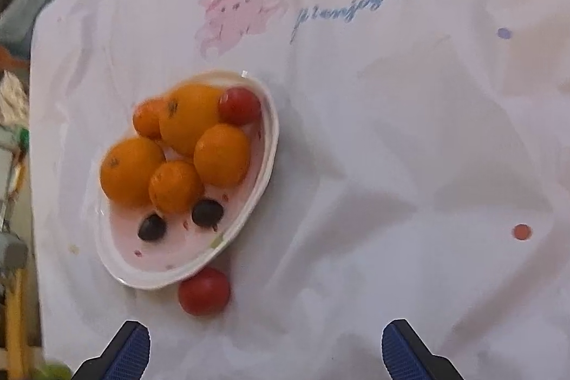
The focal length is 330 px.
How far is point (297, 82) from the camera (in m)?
0.23
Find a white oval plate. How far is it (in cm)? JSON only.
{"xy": [262, 178], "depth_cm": 20.5}
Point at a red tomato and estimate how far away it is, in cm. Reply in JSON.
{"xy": [239, 105], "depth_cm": 22.0}
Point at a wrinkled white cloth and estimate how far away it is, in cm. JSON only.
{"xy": [441, 200], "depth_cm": 16.6}
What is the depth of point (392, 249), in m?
0.17
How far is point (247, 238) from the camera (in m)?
0.22
